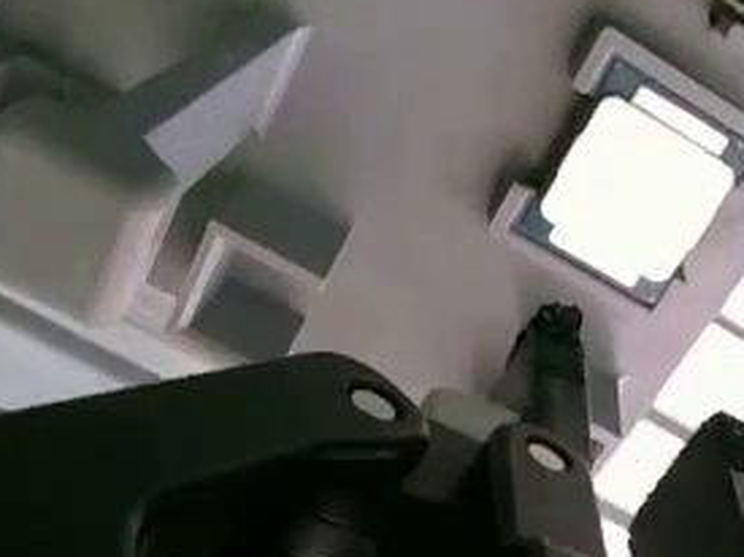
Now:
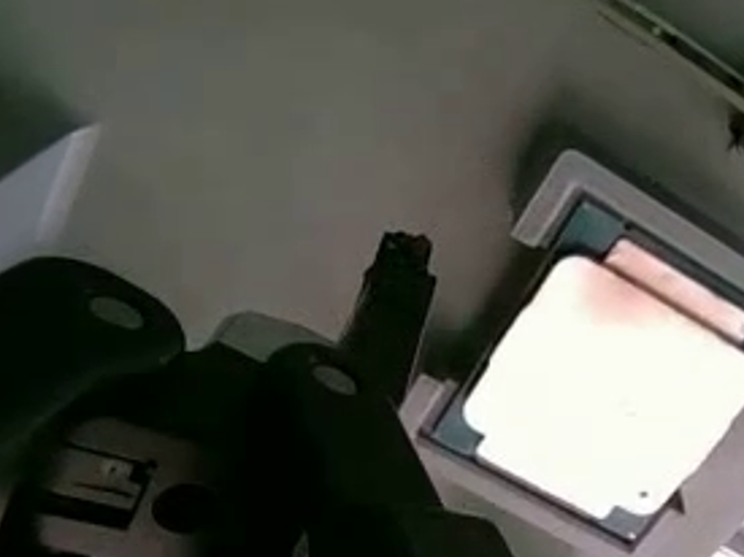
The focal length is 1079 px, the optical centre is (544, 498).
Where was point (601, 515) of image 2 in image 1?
[631, 284]
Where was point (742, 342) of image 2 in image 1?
[719, 155]
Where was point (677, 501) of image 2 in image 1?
[681, 273]
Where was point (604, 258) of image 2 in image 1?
[630, 99]
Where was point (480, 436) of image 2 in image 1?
[551, 226]
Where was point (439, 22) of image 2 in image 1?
out of view
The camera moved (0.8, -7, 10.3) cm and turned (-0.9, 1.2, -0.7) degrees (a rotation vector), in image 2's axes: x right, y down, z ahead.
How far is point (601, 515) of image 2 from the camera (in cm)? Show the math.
In image 1: (631, 284)
Lens distortion: small
Without the rotation = (631, 284) rotated by (0.9, -1.2, 0.7) degrees = (611, 268)
Parallax in y = 268 - 515 = -247 px
Pixels from centre = 268 - 498 = -230 px
Depth = (focal length × move down - pixels from centre × move ahead) / parallax = (1079 × (-7) - (-230) × 10.3) / (-247) = (-7553 - (-2369)) / (-247) = -5184 / (-247) = 21.0 cm
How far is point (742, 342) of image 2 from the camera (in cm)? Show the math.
In image 1: (719, 155)
Lens distortion: small
Without the rotation = (719, 155) rotated by (0.9, -1.2, 0.7) degrees = (701, 139)
Parallax in y = 139 - 342 = -203 px
Pixels from centre = 139 - 498 = -359 px
Depth = (focal length × move down - pixels from centre × move ahead) / parallax = (1079 × (-7) - (-359) × 10.3) / (-203) = (-7553 - (-3697.7)) / (-203) = -3855.3 / (-203) = 19.0 cm
